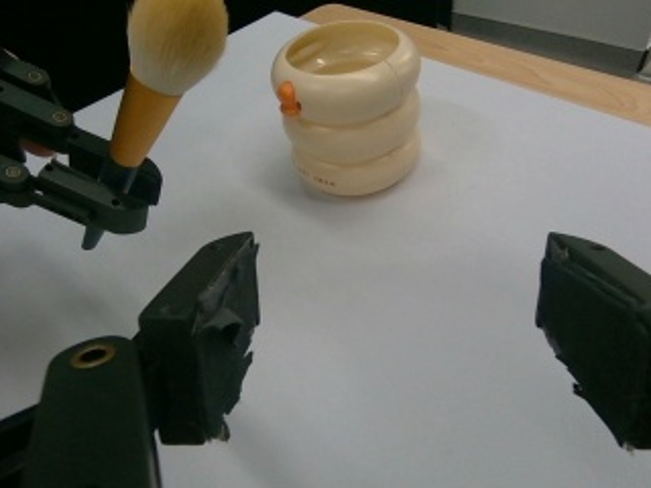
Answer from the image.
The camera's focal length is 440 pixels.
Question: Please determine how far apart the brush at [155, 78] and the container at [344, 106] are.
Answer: Around 6.3 inches

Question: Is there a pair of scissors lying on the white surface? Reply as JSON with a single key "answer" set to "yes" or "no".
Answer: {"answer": "no"}

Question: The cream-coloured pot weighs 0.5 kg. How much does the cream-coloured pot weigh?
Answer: 0.5 kg

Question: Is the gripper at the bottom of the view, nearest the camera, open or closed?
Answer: It is open

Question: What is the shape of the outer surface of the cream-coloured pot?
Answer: It looks like a stack of smooth, rounded rings.

